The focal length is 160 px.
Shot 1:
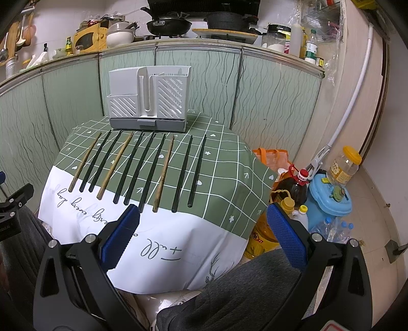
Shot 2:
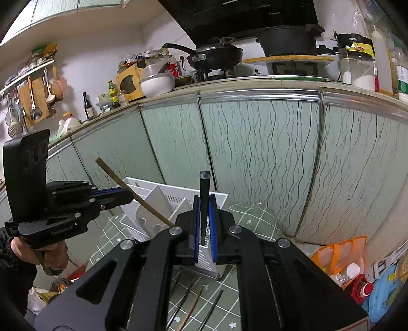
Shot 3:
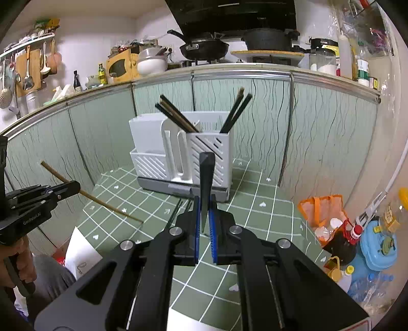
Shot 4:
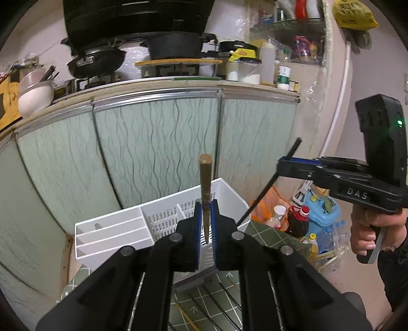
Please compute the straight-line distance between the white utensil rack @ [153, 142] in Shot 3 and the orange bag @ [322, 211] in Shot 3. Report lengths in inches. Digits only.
26.7
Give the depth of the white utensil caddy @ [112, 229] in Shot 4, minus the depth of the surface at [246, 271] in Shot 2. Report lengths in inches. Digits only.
4.3
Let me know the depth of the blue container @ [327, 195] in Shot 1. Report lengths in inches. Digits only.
21.3
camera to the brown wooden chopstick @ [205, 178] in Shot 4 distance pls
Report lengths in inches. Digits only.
3.6
